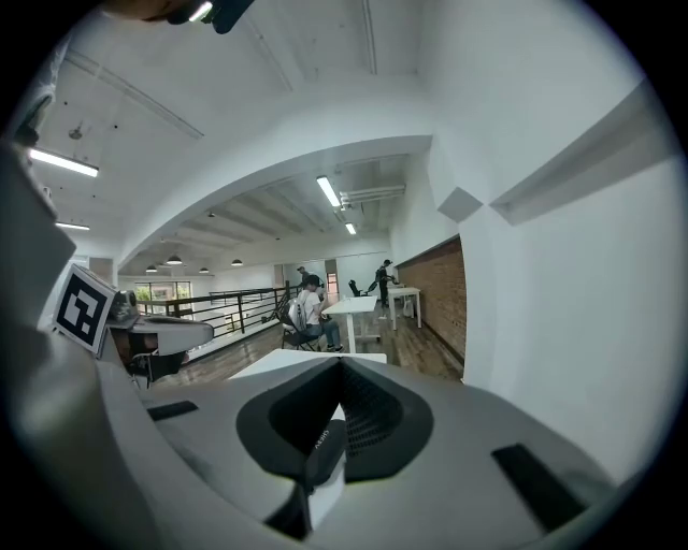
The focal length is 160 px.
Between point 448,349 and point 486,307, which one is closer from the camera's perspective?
point 486,307

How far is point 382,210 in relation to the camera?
401.0 cm

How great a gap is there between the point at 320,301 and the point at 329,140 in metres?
1.72

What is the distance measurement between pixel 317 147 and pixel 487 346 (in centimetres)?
180.7

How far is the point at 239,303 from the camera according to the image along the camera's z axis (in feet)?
9.62

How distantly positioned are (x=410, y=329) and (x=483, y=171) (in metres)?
2.49

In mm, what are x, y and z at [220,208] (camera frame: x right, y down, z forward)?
(-2731, -1428, 2936)

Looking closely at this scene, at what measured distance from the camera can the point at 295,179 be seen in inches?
103.59

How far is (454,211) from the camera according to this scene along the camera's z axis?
1.01 metres

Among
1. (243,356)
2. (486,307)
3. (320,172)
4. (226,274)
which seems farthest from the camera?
(226,274)

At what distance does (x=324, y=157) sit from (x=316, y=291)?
1575 mm

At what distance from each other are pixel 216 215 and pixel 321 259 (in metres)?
2.91

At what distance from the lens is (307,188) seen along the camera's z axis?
298.2cm

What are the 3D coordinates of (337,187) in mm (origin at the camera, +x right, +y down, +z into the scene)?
(-151, -1708, 2992)

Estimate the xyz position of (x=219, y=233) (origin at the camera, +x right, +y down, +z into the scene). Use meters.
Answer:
(-3.563, -1.139, 3.901)

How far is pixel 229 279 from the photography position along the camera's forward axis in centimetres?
439.7

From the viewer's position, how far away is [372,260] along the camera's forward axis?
15.148ft

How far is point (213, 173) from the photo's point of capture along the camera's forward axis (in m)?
1.23

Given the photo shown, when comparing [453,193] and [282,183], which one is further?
[282,183]

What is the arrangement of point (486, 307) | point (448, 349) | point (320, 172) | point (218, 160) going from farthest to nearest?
point (320, 172)
point (448, 349)
point (218, 160)
point (486, 307)

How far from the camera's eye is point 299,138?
3.446ft

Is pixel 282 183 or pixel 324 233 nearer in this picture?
pixel 282 183

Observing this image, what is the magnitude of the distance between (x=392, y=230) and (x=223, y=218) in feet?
14.36
